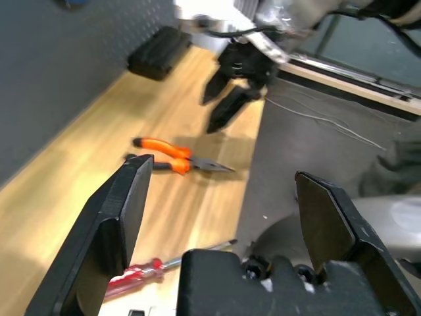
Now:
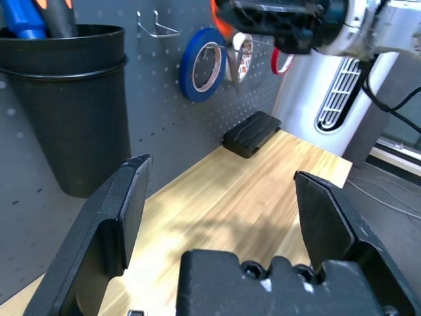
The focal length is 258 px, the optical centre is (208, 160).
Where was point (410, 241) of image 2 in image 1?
[319, 141]
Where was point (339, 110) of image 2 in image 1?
hidden
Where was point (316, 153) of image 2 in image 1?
hidden
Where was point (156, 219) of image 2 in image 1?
[63, 171]
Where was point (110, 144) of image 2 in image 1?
out of view
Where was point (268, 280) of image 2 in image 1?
on the gripper
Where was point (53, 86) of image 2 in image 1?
out of view
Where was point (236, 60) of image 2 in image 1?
out of view
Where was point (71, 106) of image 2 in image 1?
out of view
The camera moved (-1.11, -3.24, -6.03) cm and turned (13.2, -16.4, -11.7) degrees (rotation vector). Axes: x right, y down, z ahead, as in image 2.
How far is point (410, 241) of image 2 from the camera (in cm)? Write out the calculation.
In image 1: (319, 141)
Lens distortion: too large to triangulate
Depth by eye ≈ 122.3 cm
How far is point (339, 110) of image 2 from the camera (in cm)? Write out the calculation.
In image 1: hidden, so can't triangulate
Depth by eye ≈ 103.8 cm
